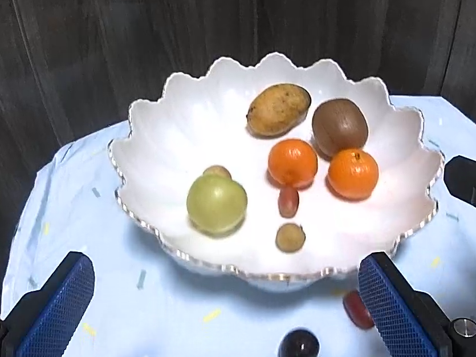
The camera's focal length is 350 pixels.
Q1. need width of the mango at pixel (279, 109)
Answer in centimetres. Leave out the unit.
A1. 5.1

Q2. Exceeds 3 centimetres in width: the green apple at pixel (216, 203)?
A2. Yes.

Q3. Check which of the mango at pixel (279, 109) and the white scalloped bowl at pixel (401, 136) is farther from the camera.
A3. mango

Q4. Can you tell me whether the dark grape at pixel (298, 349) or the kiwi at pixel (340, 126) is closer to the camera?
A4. dark grape

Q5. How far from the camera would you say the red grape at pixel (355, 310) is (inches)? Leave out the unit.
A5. 8.8

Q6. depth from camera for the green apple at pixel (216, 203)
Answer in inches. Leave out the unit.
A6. 10.5

